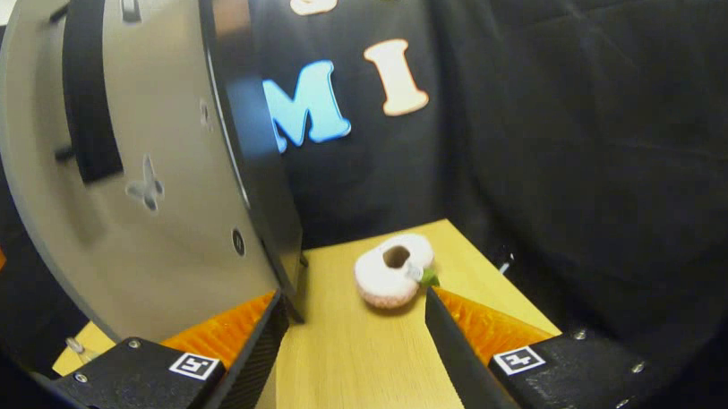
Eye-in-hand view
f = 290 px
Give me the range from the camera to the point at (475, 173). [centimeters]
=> It's roughly 92.4 cm from the lens.
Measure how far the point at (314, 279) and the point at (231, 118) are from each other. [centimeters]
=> Approximately 47.4 cm.
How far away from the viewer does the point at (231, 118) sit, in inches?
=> The camera is 14.2 in from the point at (231, 118).
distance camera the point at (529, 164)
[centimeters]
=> 71.5 cm or so.
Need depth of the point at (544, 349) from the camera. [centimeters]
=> Estimated at 7.3 cm.
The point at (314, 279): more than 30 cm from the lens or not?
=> Yep.
